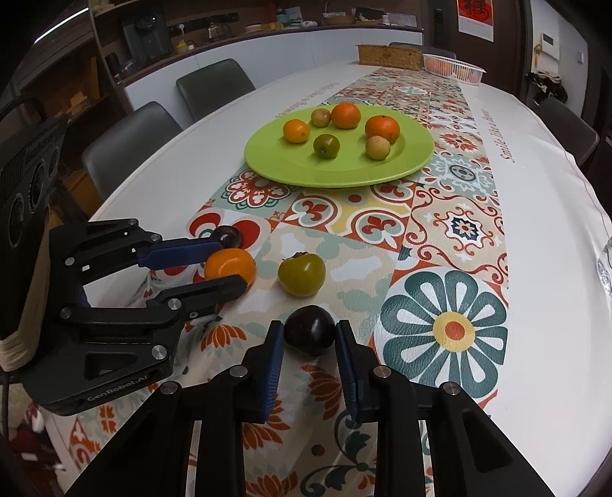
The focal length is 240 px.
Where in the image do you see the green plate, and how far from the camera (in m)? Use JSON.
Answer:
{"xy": [405, 168], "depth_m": 0.184}

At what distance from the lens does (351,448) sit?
9.5 cm

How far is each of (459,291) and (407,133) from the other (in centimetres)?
20.1

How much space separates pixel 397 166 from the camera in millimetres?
192

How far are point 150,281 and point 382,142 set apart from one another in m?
0.258

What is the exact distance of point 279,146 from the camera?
0.259 m

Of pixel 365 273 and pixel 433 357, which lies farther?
pixel 365 273

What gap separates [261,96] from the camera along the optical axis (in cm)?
48.5

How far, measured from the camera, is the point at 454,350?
114 mm

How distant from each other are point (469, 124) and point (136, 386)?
498mm

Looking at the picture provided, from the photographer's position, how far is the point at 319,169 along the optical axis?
224 millimetres

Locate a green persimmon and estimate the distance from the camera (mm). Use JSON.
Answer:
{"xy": [301, 273], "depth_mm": 135}

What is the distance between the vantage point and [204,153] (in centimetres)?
31.4

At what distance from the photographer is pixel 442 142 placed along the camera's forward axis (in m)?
0.247

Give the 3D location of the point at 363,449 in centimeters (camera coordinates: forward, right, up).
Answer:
(9.3, 2.8, -9.8)

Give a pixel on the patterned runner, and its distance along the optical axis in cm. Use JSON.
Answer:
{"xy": [443, 237], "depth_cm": 16.2}

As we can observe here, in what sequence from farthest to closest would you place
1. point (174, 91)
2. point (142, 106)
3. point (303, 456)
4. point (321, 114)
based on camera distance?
point (174, 91)
point (142, 106)
point (321, 114)
point (303, 456)

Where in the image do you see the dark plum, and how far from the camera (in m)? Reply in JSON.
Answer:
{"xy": [310, 330], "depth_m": 0.113}

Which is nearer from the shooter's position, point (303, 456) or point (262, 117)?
point (303, 456)

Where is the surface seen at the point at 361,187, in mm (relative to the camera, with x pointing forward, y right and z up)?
(207, 48, 70)

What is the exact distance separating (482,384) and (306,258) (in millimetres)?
135
